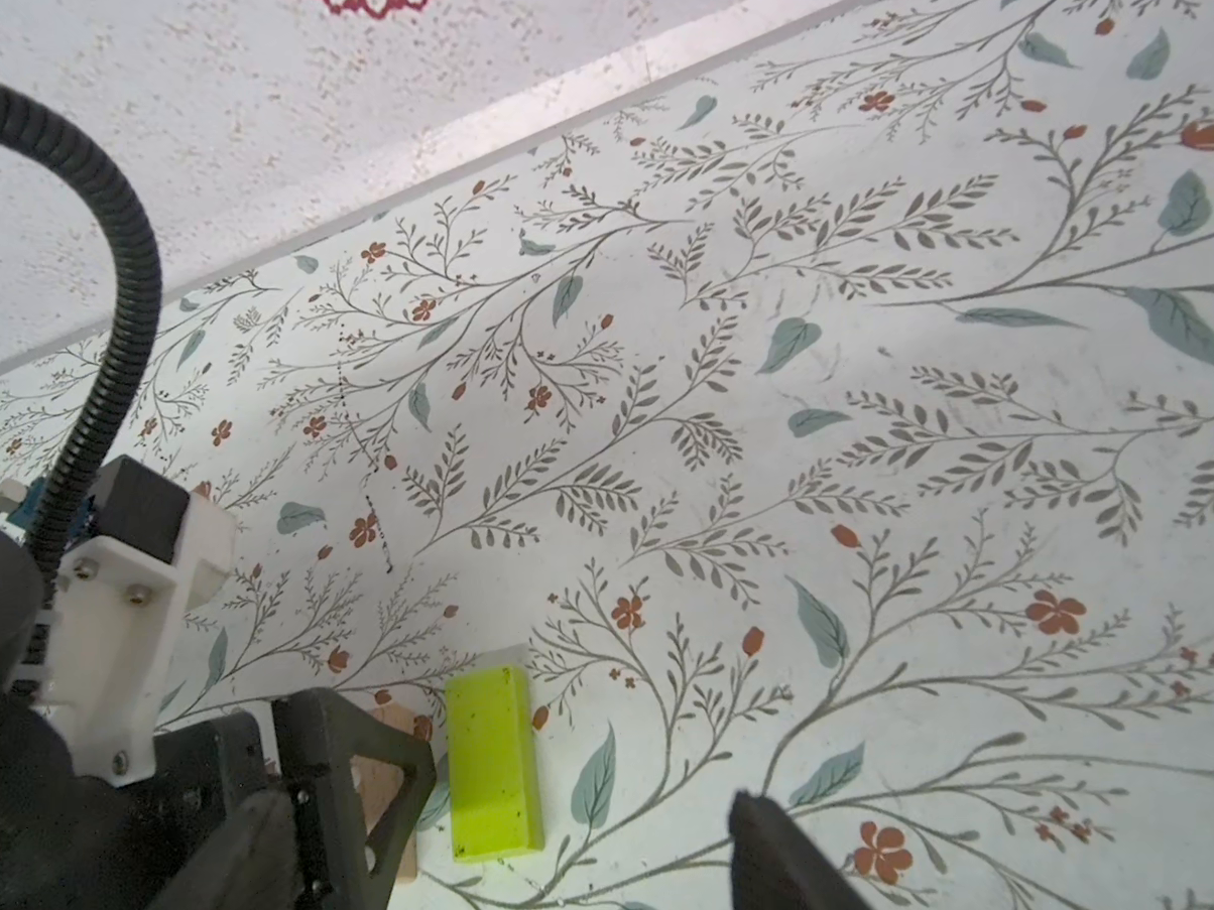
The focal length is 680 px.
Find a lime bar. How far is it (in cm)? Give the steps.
Location: (494, 766)
Endpoints: (450, 767), (534, 760)
Apparent size = sqrt((534 - 450)**2 + (767 - 760)**2) = 84 px
True size ~ 3.2 cm
Distance from the camera = focal length * true size / apparent size = 680 * 3.2 / 84 = 25.9 cm
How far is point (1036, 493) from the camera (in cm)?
23.5
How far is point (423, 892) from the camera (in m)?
0.250
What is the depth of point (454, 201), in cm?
44.5
